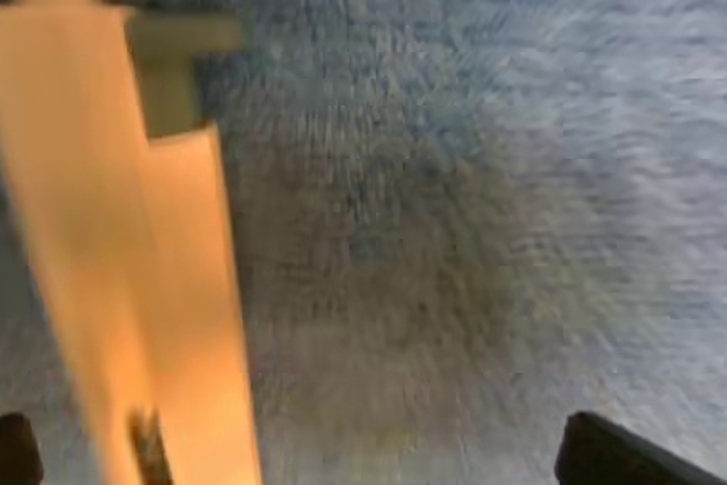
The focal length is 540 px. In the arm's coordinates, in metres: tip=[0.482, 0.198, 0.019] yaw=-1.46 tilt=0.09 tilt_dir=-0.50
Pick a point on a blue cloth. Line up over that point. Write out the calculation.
Blue cloth: at (513, 196)
Where the gripper would land: (287, 366)
Gap right in the picture ≈ 0.044 m
Gap up in the picture ≈ 0.038 m
Picture right, in the arm's axes = (cos(yaw), sin(yaw)) = (cos(-1.46), sin(-1.46)) = (0.111, -0.994)
Picture up, in the arm's axes = (-sin(yaw), cos(yaw)) = (0.994, 0.111)
Move = gap right * picture right + gap up * picture up = 0.044 * (0.111, -0.994) + 0.038 * (0.994, 0.111) = (0.043, -0.040) m
Goal = tip + move = (0.482, 0.198) + (0.043, -0.040) = (0.525, 0.158) m
Distance to move = sqrt(0.043^2 + (-0.040)^2) = 0.059 m
Lined up to begin with (within 0.02 m)? 0.059 >= 0.02, so no
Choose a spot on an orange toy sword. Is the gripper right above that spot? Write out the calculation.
Orange toy sword: at (121, 246)
Where the gripper would land: (287, 366)
Gap right in the picture ≈ -0.028 m
Gap up in the picture ≈ 0.034 m
Picture right, in the arm's axes = (cos(yaw), sin(yaw)) = (cos(-1.46), sin(-1.46)) = (0.111, -0.994)
Picture up, in the arm's axes = (-sin(yaw), cos(yaw)) = (0.994, 0.111)
Move = gap right * picture right + gap up * picture up = -0.028 * (0.111, -0.994) + 0.034 * (0.994, 0.111) = (0.031, 0.032) m
Goal = tip + move = (0.482, 0.198) + (0.031, 0.032) = (0.513, 0.230) m
Distance to move = sqrt(0.031^2 + 0.032^2) = 0.045 m
Lined up (within 0.02 m)? 0.045 >= 0.02, so no
